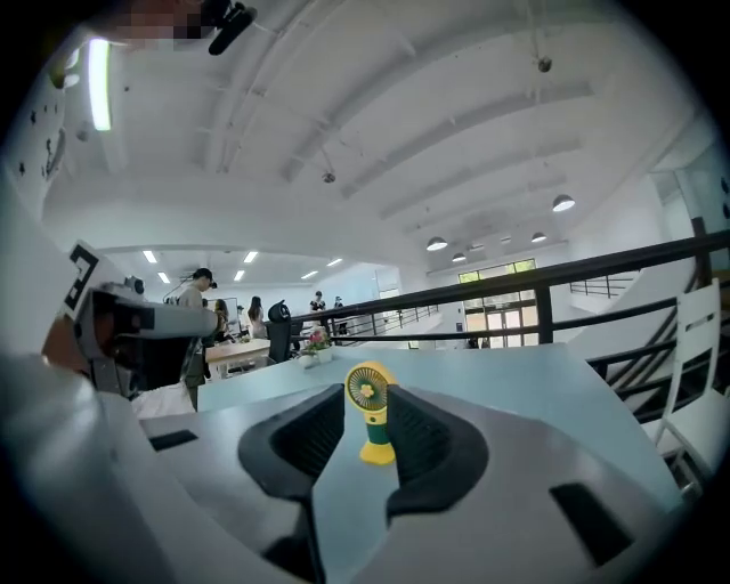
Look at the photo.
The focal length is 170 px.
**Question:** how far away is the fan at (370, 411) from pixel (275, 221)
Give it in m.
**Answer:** 3.00 meters

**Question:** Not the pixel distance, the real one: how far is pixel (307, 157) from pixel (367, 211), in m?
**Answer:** 2.15 meters

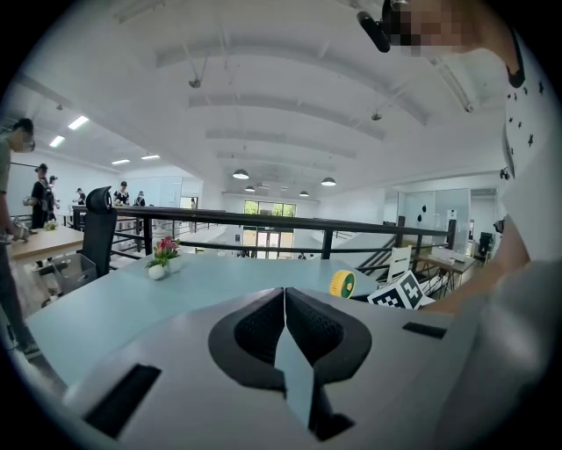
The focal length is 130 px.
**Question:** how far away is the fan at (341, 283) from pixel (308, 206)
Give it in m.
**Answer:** 5.67 meters

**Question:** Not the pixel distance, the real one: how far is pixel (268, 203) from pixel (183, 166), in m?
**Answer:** 3.58 meters

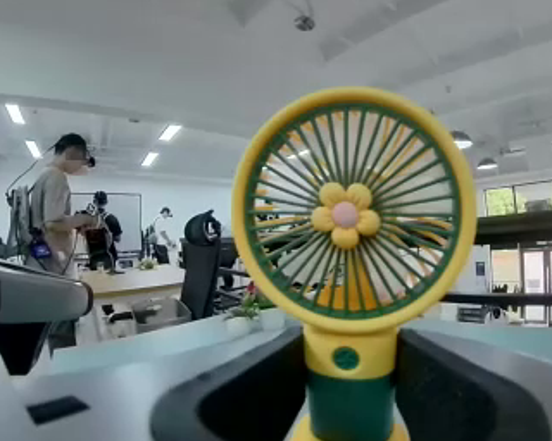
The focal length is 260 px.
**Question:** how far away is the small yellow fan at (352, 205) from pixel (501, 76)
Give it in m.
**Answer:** 4.71 meters

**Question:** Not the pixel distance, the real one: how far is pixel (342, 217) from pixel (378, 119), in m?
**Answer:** 0.03 meters

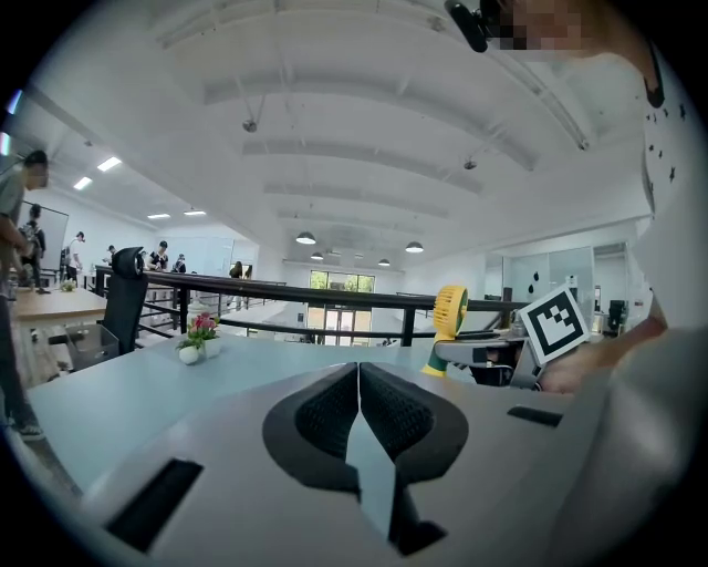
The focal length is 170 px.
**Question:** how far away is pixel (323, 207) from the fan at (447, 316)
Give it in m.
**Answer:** 4.72 meters

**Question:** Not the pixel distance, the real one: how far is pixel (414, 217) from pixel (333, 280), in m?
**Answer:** 3.30 meters

